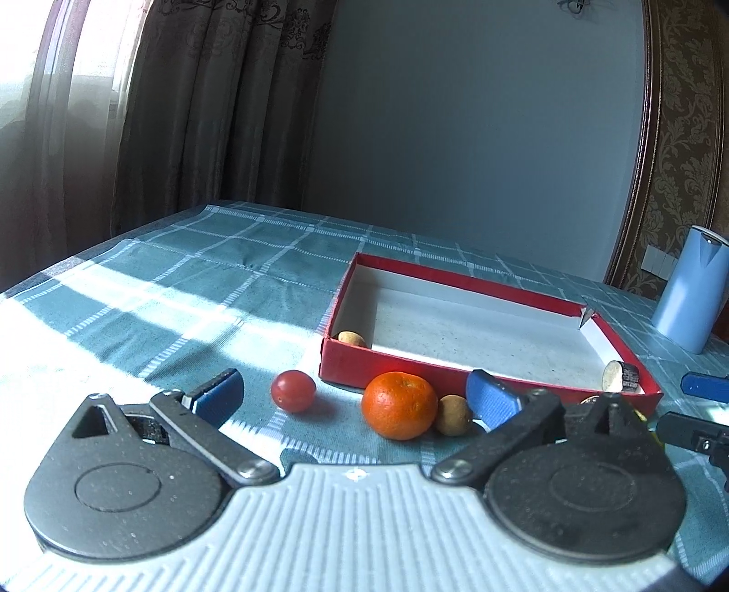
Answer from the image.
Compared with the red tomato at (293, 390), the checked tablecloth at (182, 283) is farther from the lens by 120 mm.
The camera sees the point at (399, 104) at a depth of 1131 mm.
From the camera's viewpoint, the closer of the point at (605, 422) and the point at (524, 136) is the point at (605, 422).
